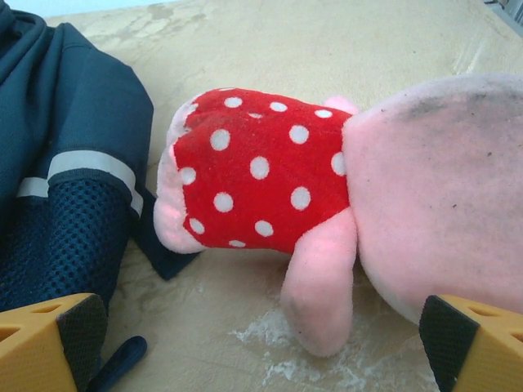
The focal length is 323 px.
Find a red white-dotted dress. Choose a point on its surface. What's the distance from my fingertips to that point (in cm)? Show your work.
Where the fingertips would meet: pixel (262, 310), depth ≈ 9.4 cm
Red white-dotted dress: pixel (262, 171), depth ≈ 12.2 cm
Ahead = object depth − fingertip depth = 12.2 − 9.4 = 2.8 cm
Right of the fingertips ≈ 0.0 cm
Down from the fingertips ≈ -4.3 cm
Distance = √(ahead² + right² + down²) = √(2.8² + 0.0² + (-4.3)²) = 5.1 cm
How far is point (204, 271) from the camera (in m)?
0.17
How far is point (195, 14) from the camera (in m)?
0.36
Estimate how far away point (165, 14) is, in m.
0.36
